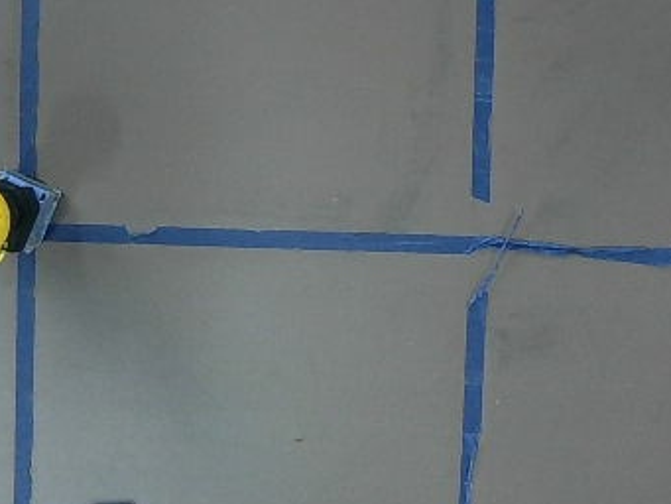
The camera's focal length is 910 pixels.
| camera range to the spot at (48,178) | 0.488 meters |
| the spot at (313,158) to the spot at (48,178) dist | 0.143 meters |
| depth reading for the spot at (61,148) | 0.485 meters |
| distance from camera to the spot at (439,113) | 0.472 meters |
